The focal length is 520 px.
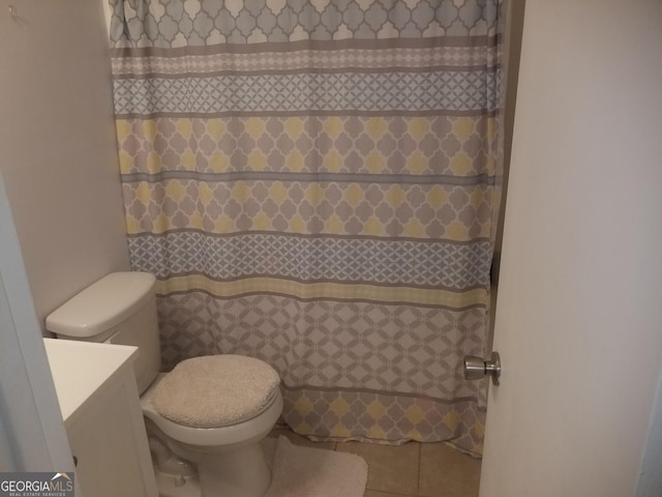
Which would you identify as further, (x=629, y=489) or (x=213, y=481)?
(x=213, y=481)

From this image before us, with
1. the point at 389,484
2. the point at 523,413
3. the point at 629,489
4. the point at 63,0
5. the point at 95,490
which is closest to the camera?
the point at 629,489

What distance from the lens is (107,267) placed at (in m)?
2.00

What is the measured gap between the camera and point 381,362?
2.12 m

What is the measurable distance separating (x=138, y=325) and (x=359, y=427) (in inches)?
40.5

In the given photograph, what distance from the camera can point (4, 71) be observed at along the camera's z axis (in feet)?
4.86

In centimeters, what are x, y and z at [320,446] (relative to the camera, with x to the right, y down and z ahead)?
(-5, 85, 222)

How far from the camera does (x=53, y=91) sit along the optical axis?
1675 mm

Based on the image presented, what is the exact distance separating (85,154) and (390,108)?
1.10m

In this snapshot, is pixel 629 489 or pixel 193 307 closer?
pixel 629 489

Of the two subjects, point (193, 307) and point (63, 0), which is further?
point (193, 307)

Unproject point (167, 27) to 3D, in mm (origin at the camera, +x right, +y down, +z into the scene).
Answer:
(-605, -815, 1904)

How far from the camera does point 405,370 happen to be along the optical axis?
2.11 metres

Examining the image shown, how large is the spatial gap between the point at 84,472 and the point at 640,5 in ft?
4.38

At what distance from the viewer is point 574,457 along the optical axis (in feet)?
1.90

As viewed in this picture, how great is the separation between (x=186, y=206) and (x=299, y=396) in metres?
0.94

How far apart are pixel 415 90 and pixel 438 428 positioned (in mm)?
1369

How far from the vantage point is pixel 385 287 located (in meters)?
2.03

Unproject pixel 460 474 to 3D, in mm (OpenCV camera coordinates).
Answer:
(512, 892, 2035)

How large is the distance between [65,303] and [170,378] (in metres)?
0.44

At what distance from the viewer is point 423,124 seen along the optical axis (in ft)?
5.98

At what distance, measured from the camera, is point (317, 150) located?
75.9 inches

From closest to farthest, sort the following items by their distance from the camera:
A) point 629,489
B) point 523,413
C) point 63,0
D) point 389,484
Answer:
1. point 629,489
2. point 523,413
3. point 63,0
4. point 389,484
